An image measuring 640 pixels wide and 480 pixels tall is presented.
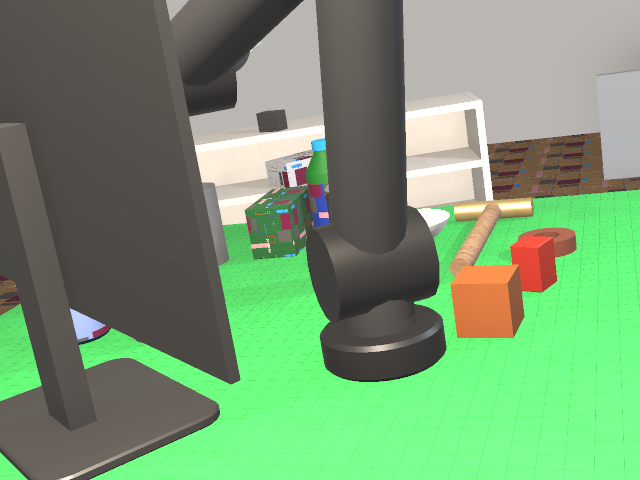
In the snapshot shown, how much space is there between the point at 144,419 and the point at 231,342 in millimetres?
269

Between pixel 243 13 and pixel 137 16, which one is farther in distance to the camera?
pixel 243 13

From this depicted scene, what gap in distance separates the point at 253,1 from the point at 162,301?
27.2 centimetres

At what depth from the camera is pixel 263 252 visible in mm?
1282

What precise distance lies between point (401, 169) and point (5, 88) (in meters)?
0.343

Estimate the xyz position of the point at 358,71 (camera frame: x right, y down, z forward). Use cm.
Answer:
(3.1, -13.4, 71.3)

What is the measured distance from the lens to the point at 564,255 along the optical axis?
107.9 centimetres

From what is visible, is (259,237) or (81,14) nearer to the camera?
(81,14)

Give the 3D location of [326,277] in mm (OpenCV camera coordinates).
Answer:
(6, 34, 815)

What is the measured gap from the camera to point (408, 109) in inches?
83.28

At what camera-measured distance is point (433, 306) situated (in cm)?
98.1

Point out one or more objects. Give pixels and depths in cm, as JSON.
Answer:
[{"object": "block", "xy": [487, 301], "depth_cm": 86.0}, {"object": "hammer", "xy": [484, 225], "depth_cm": 117.9}]

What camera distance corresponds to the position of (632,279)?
0.963m

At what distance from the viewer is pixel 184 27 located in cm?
78.6

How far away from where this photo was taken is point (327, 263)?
802mm

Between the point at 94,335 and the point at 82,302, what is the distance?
310mm

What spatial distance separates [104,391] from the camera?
2.850 ft

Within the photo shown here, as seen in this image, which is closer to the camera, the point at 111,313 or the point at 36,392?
the point at 111,313
